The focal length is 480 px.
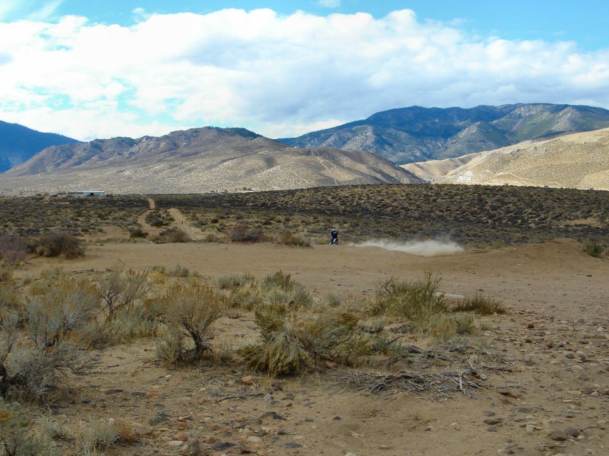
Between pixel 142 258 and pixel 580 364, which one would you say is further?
pixel 142 258

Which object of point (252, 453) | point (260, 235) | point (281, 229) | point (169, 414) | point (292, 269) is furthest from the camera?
point (281, 229)

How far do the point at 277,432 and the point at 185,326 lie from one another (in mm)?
2688

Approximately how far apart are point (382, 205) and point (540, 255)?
40410 millimetres

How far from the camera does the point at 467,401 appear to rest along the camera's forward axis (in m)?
5.69

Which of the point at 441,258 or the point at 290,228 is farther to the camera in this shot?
the point at 290,228

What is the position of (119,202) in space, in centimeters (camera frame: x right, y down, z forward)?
(-2421, -330, 6356)

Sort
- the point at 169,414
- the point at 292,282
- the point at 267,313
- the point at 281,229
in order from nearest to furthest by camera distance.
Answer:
the point at 169,414
the point at 267,313
the point at 292,282
the point at 281,229

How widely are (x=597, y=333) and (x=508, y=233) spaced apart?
1308 inches

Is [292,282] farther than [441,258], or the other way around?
[441,258]

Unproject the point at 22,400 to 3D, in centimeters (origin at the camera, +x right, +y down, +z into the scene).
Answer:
(-312, 191, 539)

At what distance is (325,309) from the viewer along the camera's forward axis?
425 inches

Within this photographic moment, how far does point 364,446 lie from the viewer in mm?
4699

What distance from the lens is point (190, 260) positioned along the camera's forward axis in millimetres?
20455

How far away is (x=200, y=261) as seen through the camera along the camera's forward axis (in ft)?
66.4

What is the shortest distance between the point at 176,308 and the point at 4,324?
7.05 ft

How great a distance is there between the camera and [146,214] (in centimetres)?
4943

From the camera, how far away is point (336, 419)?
17.5 feet

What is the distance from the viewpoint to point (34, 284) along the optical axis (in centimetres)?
1294

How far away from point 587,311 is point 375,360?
6.19 m

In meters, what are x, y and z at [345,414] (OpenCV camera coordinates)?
(0.47, 2.12, 5.46)

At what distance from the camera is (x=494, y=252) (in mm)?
20493

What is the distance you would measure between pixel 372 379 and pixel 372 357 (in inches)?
35.7
